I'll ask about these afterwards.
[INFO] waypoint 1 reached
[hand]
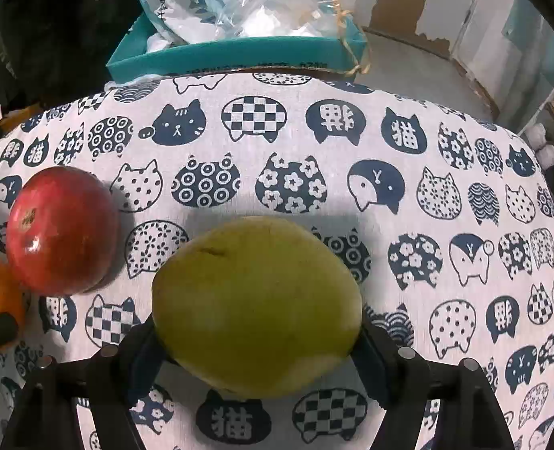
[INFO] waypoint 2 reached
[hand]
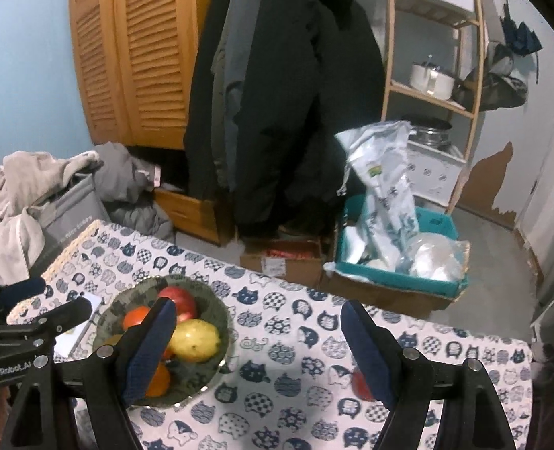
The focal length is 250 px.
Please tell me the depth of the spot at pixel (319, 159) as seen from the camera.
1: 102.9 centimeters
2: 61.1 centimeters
2: 61.1 centimeters

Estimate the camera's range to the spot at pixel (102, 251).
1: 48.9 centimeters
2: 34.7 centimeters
1: 48.9 centimeters

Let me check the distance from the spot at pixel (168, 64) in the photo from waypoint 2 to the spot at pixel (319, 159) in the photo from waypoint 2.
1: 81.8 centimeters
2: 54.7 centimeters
2: 54.7 centimeters

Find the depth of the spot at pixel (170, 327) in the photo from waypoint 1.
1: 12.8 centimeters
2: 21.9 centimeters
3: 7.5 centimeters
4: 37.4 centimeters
3: 7.5 centimeters

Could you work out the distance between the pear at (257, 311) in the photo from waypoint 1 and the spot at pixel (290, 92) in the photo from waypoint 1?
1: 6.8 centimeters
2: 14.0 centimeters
2: 14.0 centimeters

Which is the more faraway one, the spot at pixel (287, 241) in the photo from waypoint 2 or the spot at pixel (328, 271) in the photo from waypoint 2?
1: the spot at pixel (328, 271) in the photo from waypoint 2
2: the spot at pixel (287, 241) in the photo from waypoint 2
2: the spot at pixel (287, 241) in the photo from waypoint 2

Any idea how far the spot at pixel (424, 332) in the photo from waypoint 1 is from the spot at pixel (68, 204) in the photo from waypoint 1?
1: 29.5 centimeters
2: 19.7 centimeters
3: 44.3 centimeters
2: 19.7 centimeters

